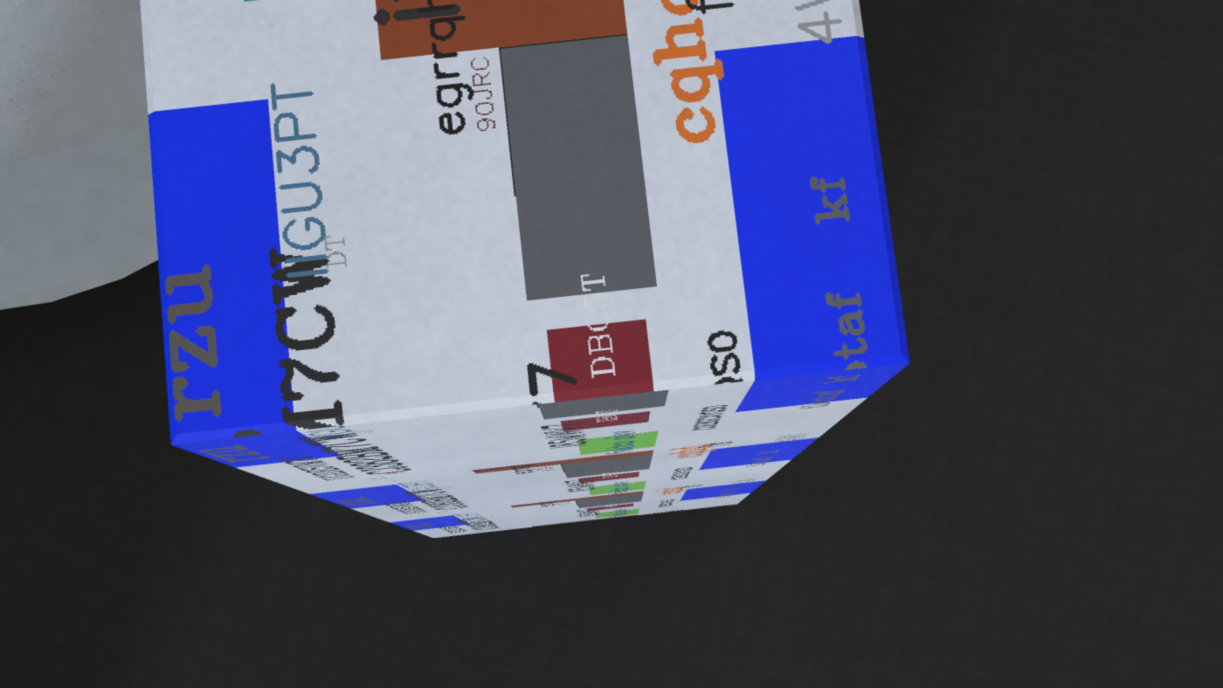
<question>does the camera sit more than 10 cm from the box seen at (517, 248)
A. Yes
B. No</question>
<answer>A</answer>
<question>What's the distance between point (87, 243) and the box seen at (517, 248)?
A. 23 cm
B. 13 cm</question>
<answer>A</answer>
<question>Which one's nearer, point (87, 243) or point (332, 308)?
A. point (332, 308)
B. point (87, 243)</question>
<answer>A</answer>
<question>What's the camera depth reading for point (91, 113)?
A. 21 cm
B. 37 cm</question>
<answer>B</answer>
<question>depth from camera for point (845, 374)
A. 15 cm
B. 23 cm</question>
<answer>A</answer>
